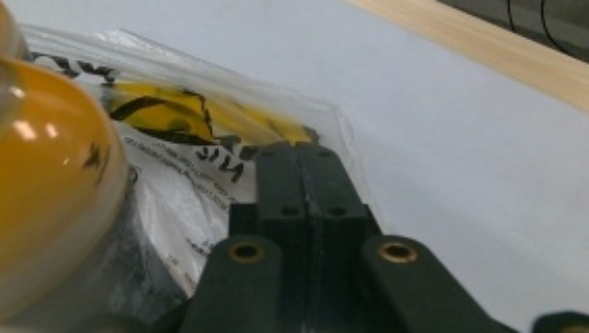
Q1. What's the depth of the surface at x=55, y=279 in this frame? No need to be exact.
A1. 8 cm.

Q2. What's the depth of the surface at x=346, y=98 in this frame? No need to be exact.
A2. 27 cm.

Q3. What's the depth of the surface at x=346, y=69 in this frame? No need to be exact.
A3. 29 cm.

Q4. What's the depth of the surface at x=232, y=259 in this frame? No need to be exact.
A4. 7 cm.

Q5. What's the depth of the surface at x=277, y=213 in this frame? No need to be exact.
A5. 8 cm.

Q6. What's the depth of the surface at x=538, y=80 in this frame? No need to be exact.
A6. 31 cm.

